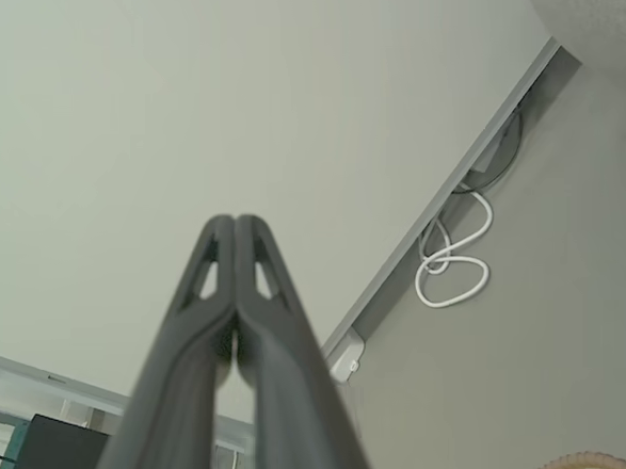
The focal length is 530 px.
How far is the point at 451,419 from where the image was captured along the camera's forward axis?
2.506ft

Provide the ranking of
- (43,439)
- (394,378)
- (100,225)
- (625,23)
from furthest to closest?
(43,439) > (394,378) > (100,225) > (625,23)

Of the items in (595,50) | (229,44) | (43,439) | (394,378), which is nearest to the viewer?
(595,50)

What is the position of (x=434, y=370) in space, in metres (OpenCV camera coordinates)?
(0.178, 0.204, 0.828)

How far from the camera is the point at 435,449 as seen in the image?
0.77 m

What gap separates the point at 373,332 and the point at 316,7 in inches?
23.30

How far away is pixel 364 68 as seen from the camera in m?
0.72

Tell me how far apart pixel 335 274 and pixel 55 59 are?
21.52 inches

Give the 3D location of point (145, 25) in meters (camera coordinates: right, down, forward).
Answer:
(-0.215, -0.270, 0.634)

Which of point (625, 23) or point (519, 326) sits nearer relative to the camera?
point (625, 23)

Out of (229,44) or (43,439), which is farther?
(43,439)

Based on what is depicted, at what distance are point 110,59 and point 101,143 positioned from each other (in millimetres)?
123

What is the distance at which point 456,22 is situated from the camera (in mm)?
707

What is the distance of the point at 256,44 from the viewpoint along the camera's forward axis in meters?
0.67

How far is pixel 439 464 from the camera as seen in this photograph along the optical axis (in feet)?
2.47

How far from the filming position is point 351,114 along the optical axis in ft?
2.46

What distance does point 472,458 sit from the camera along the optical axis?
71.0cm

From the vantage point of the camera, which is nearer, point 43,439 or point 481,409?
point 481,409

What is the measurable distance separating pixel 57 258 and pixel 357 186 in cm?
49.4

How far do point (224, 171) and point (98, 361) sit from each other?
1.493ft

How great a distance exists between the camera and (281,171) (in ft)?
2.56

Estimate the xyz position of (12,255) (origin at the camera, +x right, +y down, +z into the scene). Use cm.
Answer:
(-48.4, 3.6, 78.3)

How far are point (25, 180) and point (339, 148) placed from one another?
1.540 feet
